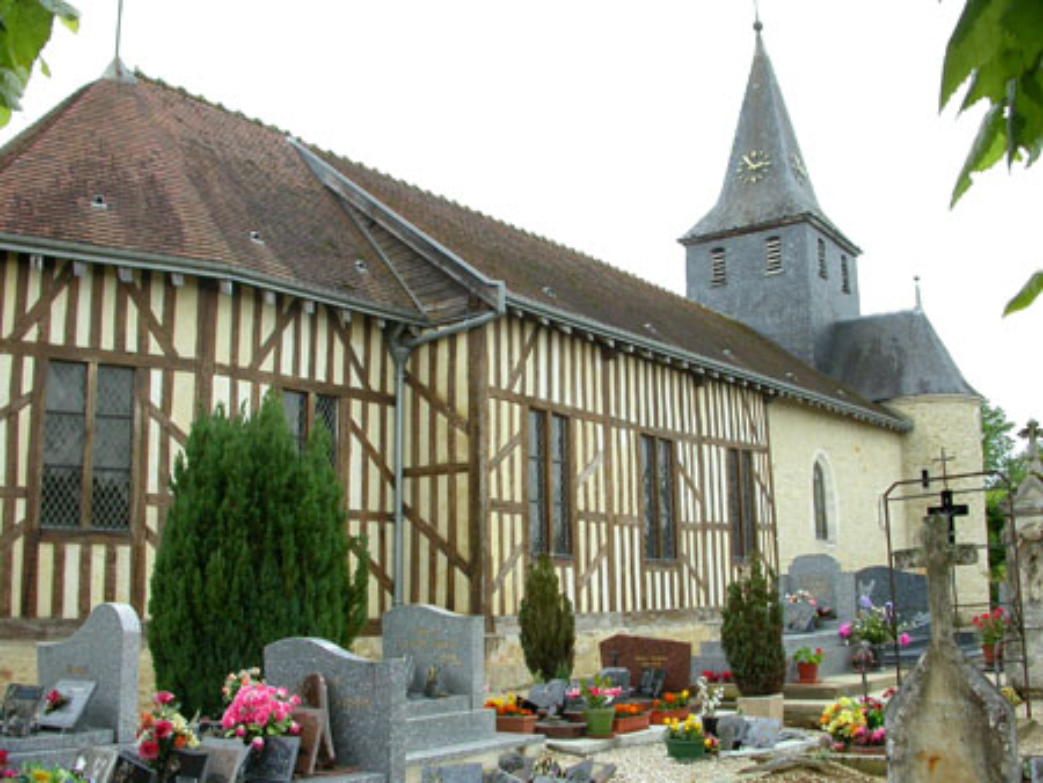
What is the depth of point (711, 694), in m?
10.184
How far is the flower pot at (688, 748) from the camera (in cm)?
953.1
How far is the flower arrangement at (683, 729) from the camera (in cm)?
962.5
